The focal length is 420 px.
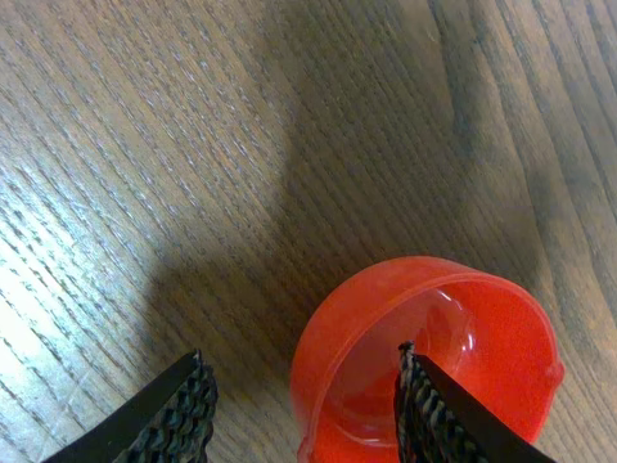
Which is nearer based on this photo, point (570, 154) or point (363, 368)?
point (363, 368)

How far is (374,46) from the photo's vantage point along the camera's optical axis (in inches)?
4.59

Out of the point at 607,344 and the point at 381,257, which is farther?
the point at 607,344

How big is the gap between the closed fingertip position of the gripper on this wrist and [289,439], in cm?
3.4

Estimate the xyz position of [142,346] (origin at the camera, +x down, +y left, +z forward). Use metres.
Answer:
(0.029, 0.042, 0.104)

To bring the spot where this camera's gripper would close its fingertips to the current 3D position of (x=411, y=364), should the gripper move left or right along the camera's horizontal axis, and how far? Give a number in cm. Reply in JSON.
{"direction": "right", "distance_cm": 2.3}

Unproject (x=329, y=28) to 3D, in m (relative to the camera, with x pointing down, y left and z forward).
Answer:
(-0.055, -0.006, 0.112)

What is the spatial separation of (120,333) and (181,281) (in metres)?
0.02

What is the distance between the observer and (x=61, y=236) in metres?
0.10

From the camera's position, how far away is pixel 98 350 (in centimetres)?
10.1

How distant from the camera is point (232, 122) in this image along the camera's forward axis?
106 millimetres

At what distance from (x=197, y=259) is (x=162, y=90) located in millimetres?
42

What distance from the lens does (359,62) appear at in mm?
116

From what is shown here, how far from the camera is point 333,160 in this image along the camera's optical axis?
115 millimetres

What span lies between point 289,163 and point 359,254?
0.106ft

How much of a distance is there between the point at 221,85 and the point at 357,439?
0.331 feet

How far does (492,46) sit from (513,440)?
0.375 feet

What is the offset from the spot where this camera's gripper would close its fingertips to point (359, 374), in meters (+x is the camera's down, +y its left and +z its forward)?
(0.006, -0.016, 0.021)

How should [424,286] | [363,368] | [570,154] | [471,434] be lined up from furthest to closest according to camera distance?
[570,154] > [363,368] > [424,286] > [471,434]

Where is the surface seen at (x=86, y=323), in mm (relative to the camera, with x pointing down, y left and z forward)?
(22, 53, 99)

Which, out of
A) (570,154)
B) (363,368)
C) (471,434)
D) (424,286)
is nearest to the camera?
(471,434)

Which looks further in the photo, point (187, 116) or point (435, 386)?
point (187, 116)

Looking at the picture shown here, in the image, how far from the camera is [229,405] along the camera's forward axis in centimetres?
11.2

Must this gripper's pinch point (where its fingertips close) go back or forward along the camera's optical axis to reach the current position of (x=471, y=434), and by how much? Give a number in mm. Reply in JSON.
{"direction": "back", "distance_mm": 34}

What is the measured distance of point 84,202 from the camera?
0.10 m

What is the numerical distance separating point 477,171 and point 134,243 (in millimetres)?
102

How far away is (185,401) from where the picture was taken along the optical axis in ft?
0.25
